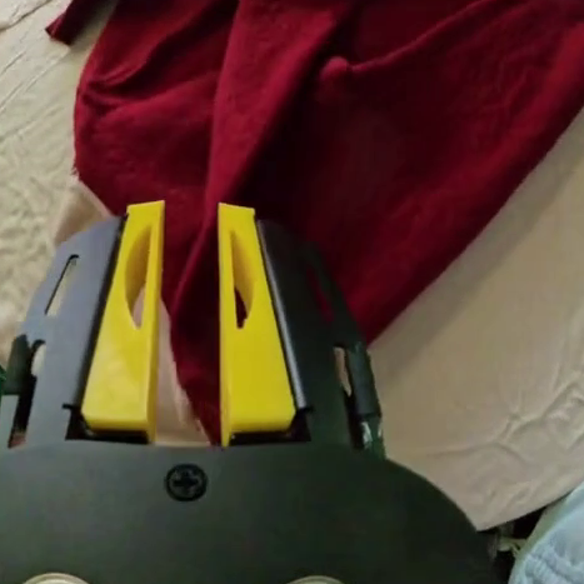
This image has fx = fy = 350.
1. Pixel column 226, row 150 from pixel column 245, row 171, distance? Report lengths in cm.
2.5
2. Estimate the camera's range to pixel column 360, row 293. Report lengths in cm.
24.7
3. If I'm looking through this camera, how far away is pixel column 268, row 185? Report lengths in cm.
26.0
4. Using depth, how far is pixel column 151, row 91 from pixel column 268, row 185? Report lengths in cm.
17.8
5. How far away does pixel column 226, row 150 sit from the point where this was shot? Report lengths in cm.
24.2
